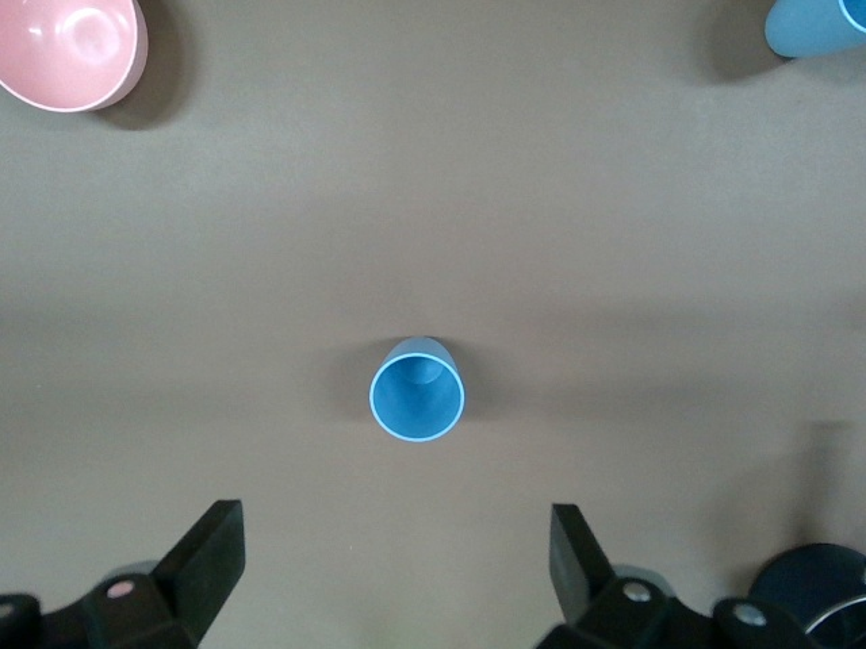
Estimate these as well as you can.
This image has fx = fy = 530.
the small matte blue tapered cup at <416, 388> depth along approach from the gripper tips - 36 cm
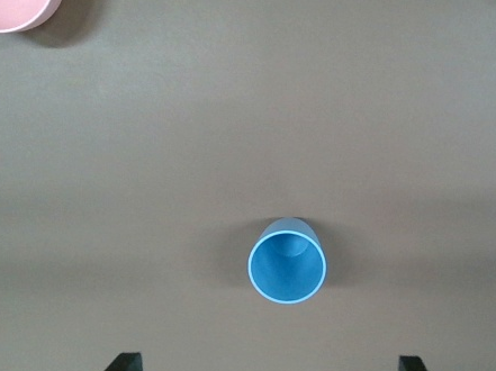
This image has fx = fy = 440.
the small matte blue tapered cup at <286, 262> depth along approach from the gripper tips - 36 cm
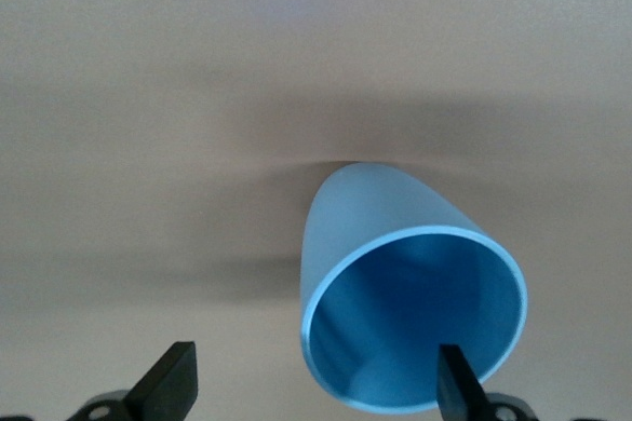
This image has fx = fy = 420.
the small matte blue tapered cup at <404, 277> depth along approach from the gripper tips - 5 cm
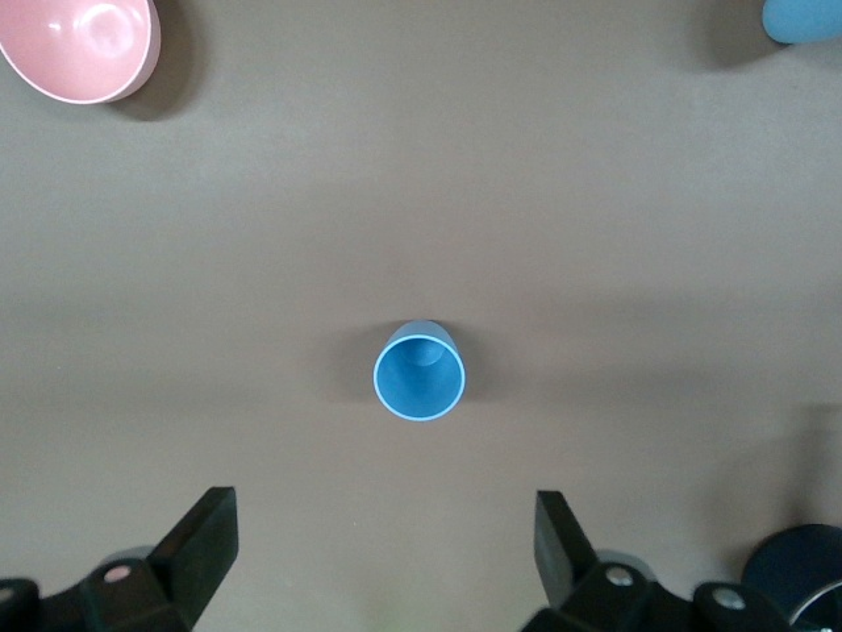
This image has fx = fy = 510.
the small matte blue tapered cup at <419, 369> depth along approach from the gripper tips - 37 cm
